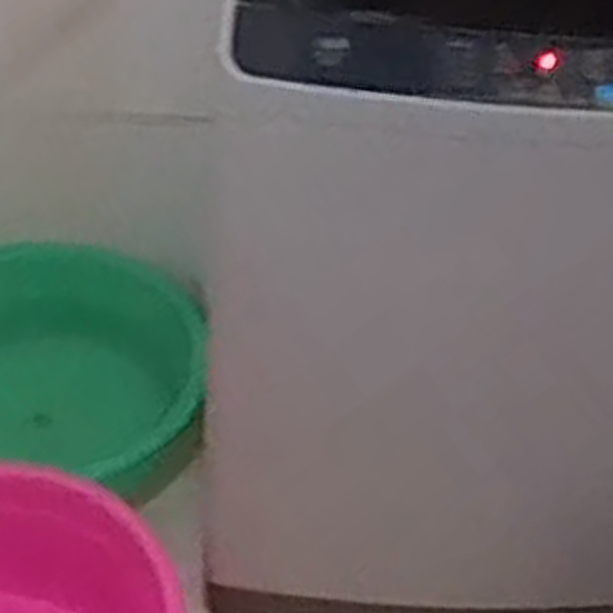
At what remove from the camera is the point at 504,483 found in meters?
1.40

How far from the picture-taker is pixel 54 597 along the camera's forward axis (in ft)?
5.16

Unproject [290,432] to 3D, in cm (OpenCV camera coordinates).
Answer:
(-1.8, 14.3, 138.4)

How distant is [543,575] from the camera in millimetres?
1505

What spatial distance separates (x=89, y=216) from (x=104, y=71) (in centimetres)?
25.5

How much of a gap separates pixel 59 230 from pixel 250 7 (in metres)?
0.86

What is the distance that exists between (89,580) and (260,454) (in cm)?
33.5

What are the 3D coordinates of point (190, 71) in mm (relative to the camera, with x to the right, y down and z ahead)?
(-155, -313, 1628)

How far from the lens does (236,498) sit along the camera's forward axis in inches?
56.08

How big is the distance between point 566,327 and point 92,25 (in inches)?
30.31

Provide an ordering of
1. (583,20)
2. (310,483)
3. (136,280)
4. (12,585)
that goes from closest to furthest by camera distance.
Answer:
(583,20)
(310,483)
(12,585)
(136,280)

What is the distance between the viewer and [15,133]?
1750mm

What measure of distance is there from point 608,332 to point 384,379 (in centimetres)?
24.6

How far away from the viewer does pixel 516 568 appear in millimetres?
1491

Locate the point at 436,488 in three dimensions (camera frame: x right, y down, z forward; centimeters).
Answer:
(14.9, 20.9, 140.9)

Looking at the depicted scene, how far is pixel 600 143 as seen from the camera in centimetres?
107.4

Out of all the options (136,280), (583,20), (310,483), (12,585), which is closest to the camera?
(583,20)

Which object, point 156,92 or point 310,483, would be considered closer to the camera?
point 310,483

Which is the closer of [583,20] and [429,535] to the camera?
[583,20]

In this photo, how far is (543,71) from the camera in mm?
1059

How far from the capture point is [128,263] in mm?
1804

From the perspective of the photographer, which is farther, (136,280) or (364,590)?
(136,280)

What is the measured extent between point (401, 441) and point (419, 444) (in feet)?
0.07
